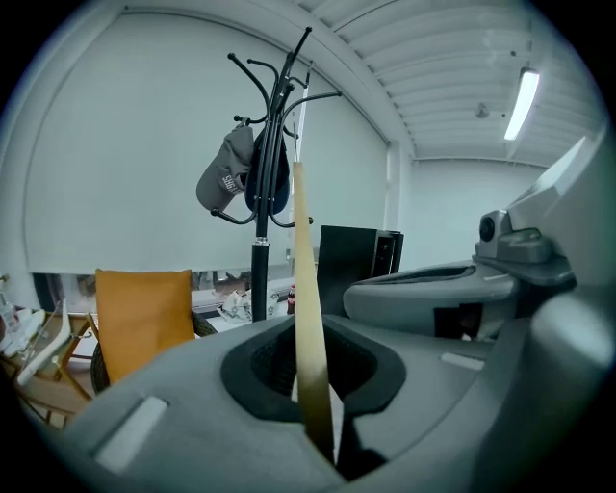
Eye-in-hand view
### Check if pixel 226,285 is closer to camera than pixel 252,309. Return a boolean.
false

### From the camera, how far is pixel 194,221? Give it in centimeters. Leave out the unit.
62.1

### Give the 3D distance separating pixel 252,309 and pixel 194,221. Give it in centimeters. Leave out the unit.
54.4

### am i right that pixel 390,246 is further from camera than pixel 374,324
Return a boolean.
true

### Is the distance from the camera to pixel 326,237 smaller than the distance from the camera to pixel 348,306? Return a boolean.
false

